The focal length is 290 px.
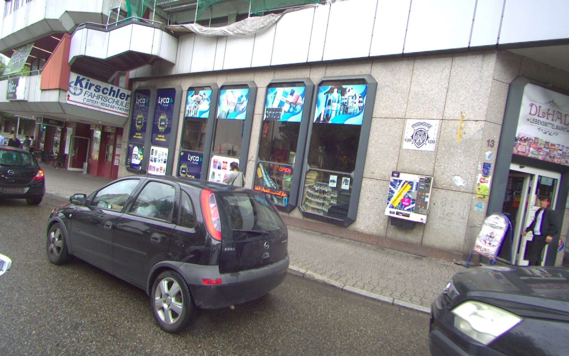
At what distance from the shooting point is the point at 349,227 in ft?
25.4

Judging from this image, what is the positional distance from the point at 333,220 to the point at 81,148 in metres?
17.9

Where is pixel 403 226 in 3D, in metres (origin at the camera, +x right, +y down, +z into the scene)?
(2.74, 0.91, 6.80)

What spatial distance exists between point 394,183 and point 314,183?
2228mm

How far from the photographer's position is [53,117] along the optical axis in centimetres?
1610

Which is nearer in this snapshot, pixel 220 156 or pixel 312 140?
pixel 312 140

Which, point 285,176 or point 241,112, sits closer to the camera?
point 285,176

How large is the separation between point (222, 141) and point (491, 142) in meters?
8.29

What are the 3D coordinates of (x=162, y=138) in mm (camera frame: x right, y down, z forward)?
(-5238, -1925, 12420)

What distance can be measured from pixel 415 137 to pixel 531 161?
242cm

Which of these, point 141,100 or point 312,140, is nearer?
point 312,140

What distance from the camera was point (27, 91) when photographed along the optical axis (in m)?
14.0

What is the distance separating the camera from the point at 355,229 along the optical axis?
25.2 ft

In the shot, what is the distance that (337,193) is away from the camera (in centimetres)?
793

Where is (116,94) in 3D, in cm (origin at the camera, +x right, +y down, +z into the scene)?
(-795, -412, 1374)

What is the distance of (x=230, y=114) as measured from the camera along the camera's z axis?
1023 centimetres

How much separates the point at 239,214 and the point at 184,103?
9.74m

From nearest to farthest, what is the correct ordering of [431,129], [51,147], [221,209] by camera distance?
[221,209] < [431,129] < [51,147]

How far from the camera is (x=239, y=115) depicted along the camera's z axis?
32.8 feet

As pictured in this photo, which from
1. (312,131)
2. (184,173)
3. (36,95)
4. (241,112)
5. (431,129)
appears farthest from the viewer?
(36,95)

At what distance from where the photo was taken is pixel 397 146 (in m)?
7.17

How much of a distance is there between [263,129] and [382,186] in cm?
421

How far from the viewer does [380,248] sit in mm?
7187
